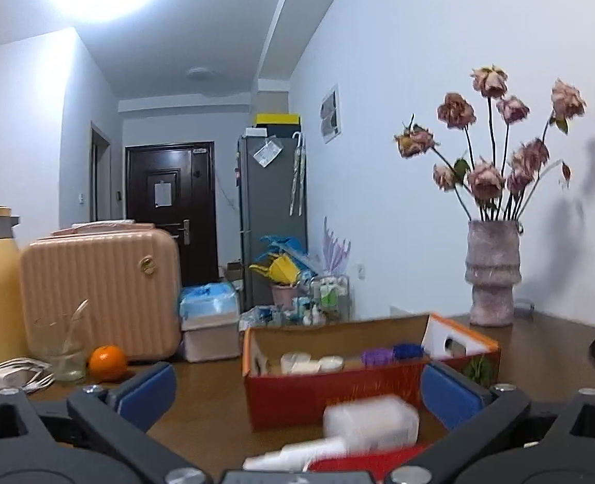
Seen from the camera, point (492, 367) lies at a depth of 1.4 feet.
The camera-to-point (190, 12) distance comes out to 8.6 feet.
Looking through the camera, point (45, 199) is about 8.0 feet away.
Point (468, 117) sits 2.2 feet from the camera.
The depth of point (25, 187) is 7.8 feet.
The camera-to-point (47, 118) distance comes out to 7.9 feet.
